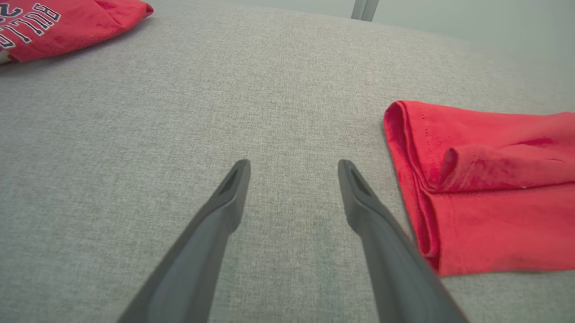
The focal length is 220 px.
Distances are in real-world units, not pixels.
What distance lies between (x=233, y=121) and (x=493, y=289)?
0.202m

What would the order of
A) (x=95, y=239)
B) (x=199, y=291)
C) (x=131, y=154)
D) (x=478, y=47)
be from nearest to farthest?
(x=199, y=291) → (x=95, y=239) → (x=131, y=154) → (x=478, y=47)

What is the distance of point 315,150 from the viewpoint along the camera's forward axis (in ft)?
0.529

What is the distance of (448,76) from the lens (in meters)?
0.245

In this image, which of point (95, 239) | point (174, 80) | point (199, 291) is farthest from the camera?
point (174, 80)

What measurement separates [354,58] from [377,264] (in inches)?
9.40

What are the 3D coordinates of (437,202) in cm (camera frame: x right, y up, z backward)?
(9.3, -3.0, -13.2)

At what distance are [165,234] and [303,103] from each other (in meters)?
0.140

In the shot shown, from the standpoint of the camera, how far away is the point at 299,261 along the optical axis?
0.400 feet

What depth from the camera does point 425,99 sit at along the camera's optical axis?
211 mm

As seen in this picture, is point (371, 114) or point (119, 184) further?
point (371, 114)

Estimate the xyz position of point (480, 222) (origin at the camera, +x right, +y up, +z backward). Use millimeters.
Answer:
(119, -42, -129)

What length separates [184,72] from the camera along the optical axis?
20.2cm

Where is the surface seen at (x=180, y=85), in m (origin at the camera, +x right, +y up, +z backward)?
(-0.093, 0.061, -0.191)

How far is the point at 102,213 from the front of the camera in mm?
124

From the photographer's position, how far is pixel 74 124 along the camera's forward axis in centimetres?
15.5

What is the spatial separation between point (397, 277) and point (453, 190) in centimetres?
11.1

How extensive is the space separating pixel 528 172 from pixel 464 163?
53 mm

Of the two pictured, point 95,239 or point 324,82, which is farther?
point 324,82

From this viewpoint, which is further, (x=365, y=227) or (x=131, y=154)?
(x=131, y=154)

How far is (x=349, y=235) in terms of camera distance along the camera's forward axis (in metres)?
0.131

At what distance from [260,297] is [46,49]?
278 millimetres

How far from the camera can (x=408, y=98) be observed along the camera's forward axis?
0.686 ft
